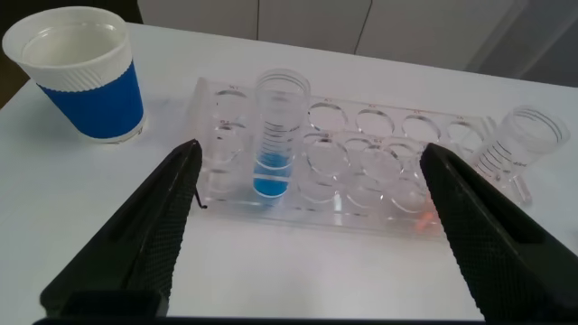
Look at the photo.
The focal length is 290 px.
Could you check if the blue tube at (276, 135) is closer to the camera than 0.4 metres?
yes
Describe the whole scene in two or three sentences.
A clear plastic rack with round holes sits on a white table, with a tube holding some blue stuff standing in it. Another clear tube leans at the right, by one of two black gripper fingers. A white and blue cup stands off to the left.
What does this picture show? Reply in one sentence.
Black gripper fingers reach over a white table with a clear tube rack, clear plastic tubes and a paper cup.
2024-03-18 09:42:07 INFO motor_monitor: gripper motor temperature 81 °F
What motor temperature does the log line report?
81 °F
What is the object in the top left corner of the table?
It is a white paper cup with a blue band.
